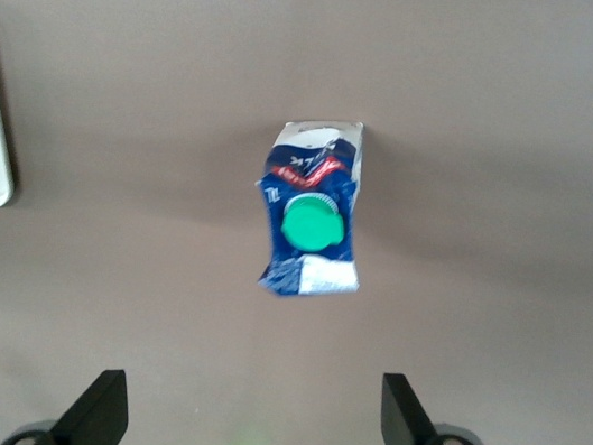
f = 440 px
the surface at <369, 313> to the surface at <37, 289> straight line = 0.42 m.
camera range to the surface at <369, 313> = 0.49 m.
the surface at <580, 131> depth (from camera) = 0.39 m.
the surface at <415, 249> distance from lens = 0.46 m.
the surface at <479, 129> distance to camera = 0.40 m.
the surface at <45, 252> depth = 0.52 m.
camera range to the surface at <559, 30> = 0.36 m.
